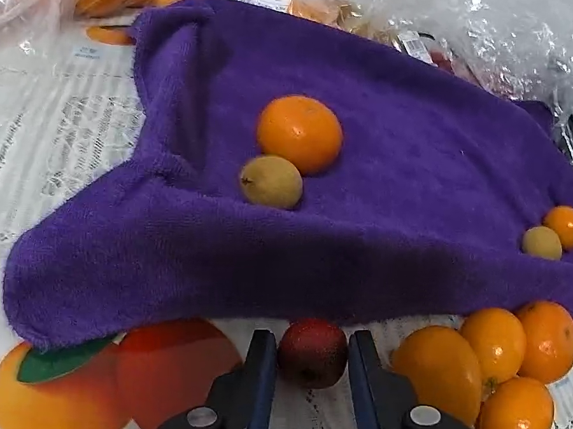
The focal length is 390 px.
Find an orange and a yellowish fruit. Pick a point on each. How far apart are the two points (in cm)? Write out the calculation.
Orange: at (297, 129), depth ≈ 17.2 cm
Yellowish fruit: at (269, 182), depth ≈ 15.3 cm
Difference across the image ≈ 2.9 cm
Depth difference = 17.2 - 15.3 = 1.9 cm
Straight-line distance = sqrt(difference across the image^2 + depth difference^2) = sqrt(2.9^2 + 1.9^2) = 3.5 cm
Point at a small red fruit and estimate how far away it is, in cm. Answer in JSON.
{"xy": [311, 347], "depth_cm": 11.2}
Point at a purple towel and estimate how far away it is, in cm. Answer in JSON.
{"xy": [417, 218], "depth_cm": 20.4}
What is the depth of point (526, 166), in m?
0.319
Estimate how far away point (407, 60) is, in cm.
29.0
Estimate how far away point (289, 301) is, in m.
0.136
